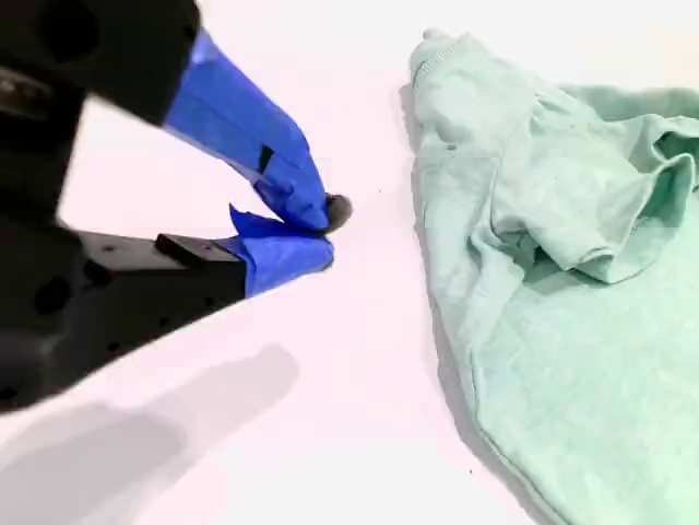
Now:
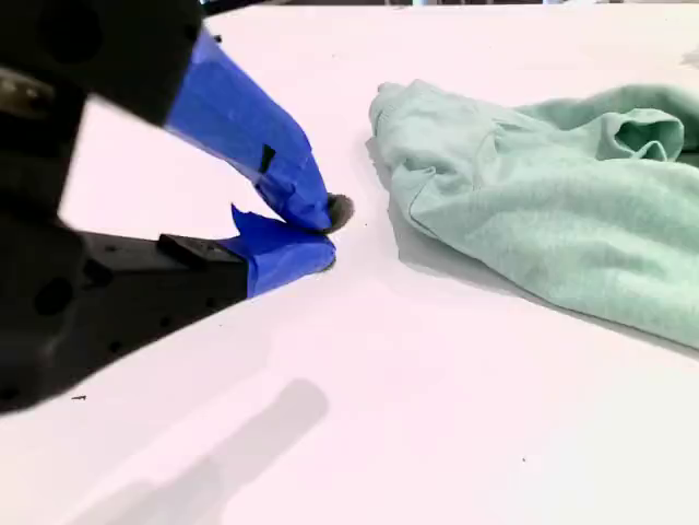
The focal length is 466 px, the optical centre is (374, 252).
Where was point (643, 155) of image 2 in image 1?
[673, 166]
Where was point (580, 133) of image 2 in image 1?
[620, 129]
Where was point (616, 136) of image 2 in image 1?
[655, 142]
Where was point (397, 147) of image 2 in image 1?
[431, 107]
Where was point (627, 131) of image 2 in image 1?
[667, 138]
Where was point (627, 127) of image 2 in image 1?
[668, 135]
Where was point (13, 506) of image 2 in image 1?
out of view
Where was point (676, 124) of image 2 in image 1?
out of view
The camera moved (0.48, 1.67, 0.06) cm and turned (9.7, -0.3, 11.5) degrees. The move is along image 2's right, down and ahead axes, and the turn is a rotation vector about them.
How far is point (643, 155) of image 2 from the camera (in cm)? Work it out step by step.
Same point in image 1: (673, 166)
Lens distortion: too large to triangulate
Estimated depth ≈ 19.6 cm
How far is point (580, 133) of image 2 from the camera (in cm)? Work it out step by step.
Same point in image 1: (620, 129)
Lens distortion: too large to triangulate
Estimated depth ≈ 23.3 cm
